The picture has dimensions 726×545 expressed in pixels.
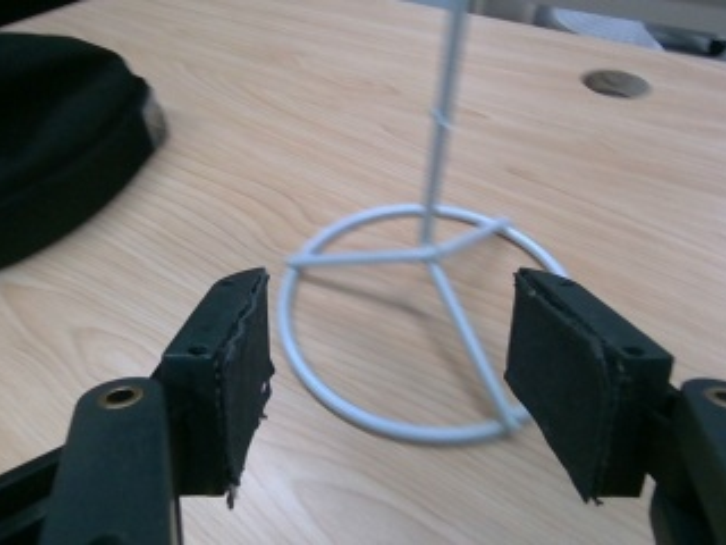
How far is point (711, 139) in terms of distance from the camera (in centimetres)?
32.6

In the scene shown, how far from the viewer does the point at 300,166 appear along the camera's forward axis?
0.308 meters

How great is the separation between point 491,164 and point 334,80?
157mm

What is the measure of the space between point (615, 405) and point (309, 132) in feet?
0.980

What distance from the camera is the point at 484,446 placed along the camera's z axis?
0.181m

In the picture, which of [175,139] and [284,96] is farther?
[284,96]

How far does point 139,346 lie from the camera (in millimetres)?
213

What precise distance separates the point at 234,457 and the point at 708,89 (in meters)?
0.442

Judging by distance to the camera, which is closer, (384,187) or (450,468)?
(450,468)

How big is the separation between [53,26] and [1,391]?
1.477 ft

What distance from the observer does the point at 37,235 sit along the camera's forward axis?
253mm

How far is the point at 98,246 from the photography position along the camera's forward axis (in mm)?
258

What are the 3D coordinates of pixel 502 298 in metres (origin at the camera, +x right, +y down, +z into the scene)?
(0.065, 0.012, 0.231)

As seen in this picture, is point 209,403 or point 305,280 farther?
point 305,280

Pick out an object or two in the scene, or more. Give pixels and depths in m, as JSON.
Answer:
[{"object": "grommet", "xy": [615, 80], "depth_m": 0.387}]

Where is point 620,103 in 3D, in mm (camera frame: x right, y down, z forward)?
(187, -123, 362)

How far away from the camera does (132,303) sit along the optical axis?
23.0 cm

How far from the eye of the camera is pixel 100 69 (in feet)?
0.948
